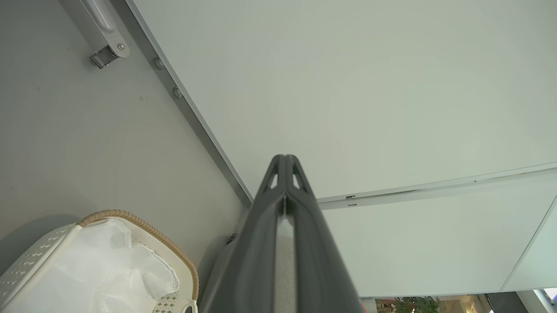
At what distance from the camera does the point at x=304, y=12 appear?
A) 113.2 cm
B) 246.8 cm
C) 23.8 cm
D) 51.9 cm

D

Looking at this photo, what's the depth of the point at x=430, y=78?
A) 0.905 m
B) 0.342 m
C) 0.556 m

C

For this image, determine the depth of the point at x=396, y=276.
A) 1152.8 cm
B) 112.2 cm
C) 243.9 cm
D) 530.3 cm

B

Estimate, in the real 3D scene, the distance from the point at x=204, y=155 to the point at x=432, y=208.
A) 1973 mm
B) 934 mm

B

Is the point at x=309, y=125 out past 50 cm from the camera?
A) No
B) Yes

B

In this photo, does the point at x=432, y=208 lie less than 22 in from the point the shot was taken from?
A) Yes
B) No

B

